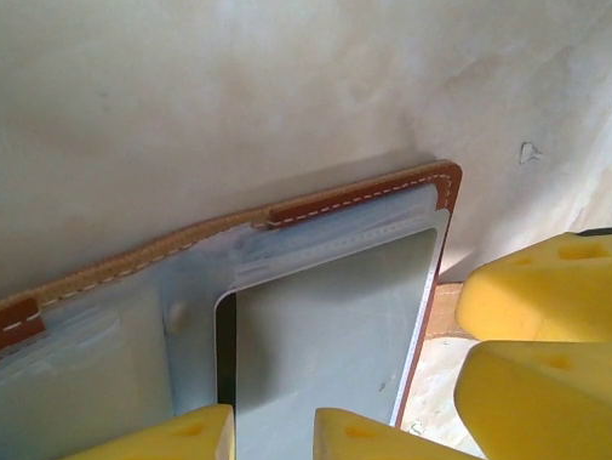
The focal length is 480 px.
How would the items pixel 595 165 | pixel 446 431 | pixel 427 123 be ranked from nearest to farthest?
pixel 427 123 < pixel 595 165 < pixel 446 431

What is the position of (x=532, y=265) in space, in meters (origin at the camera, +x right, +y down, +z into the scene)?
(0.056, 0.009, 0.121)

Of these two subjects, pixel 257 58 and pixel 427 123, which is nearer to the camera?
pixel 257 58

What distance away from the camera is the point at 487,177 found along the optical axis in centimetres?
14.6

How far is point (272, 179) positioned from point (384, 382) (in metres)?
0.071

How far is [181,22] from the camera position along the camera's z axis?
0.068m

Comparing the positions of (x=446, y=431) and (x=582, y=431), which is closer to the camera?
(x=582, y=431)

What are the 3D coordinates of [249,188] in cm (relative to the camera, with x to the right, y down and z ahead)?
(-1.1, -0.8, 8.8)

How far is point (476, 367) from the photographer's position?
0.091 metres

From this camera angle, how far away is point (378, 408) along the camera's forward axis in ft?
0.442

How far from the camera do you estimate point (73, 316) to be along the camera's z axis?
71 millimetres

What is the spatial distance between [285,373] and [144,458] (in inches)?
1.49

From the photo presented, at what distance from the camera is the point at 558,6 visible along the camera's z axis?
0.433 feet

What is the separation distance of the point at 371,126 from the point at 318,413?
0.059 meters

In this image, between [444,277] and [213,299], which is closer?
[213,299]

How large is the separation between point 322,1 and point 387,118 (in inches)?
1.21

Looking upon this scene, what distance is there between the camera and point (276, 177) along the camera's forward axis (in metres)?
0.091

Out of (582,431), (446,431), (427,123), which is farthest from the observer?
(446,431)

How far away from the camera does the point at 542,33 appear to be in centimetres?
13.3

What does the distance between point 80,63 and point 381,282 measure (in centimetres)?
7.5

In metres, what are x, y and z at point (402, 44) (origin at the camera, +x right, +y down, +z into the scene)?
(0.019, -0.037, 0.099)

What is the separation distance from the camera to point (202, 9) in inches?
2.72

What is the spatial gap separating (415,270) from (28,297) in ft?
0.277
